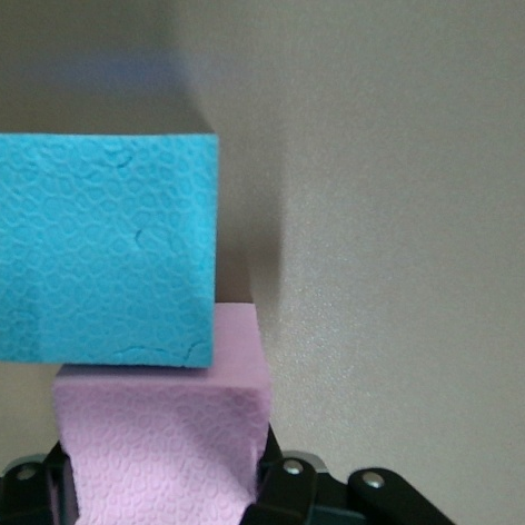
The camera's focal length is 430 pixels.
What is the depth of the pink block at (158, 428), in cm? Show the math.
Physical size ≈ 5.7 cm
Edge pixels: (62, 442), (269, 412)
Size in the image = sqrt((269 - 62)^2 + (442 - 412)^2) = 209 px
Depth = focal length * physical size / size in the image = 430 * 5.7 / 209 = 11.7 cm
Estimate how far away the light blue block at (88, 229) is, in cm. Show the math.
Physical size ≈ 5.8 cm
Edge pixels: (88, 363), (89, 136)
Size in the image = sqrt((89 - 88)^2 + (363 - 136)^2) = 227 px
Depth = focal length * physical size / size in the image = 430 * 5.8 / 227 = 11.0 cm
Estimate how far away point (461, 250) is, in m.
0.167
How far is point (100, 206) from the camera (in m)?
0.104
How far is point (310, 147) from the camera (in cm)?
15.7
